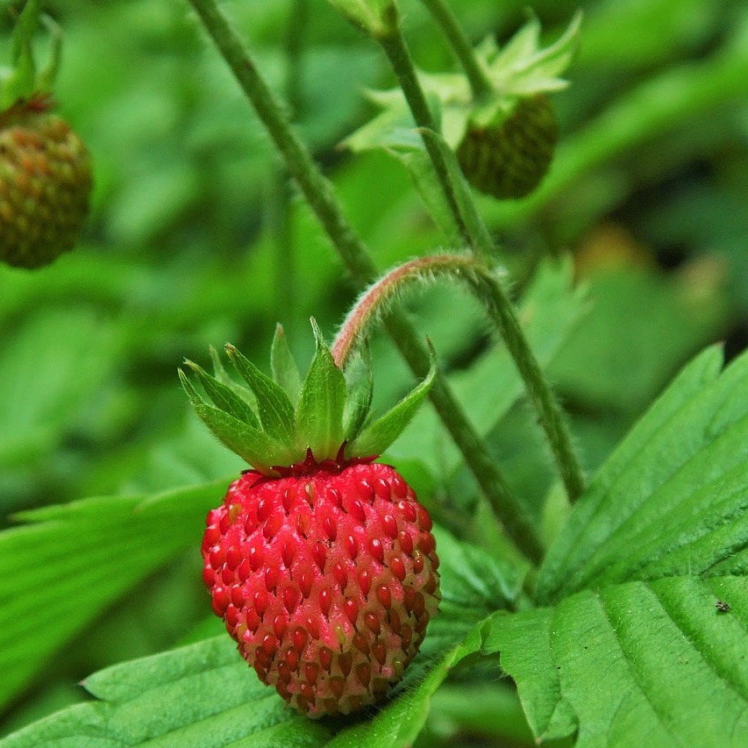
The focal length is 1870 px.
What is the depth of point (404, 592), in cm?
9.1
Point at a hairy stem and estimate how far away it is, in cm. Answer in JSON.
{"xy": [488, 281], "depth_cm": 10.1}
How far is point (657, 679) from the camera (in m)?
0.09
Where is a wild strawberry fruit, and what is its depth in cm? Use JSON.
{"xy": [317, 536], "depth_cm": 8.9}
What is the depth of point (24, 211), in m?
0.11
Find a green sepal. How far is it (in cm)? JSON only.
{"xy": [459, 97], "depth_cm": 11.1}
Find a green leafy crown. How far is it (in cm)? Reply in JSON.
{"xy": [295, 408], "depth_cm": 9.1}
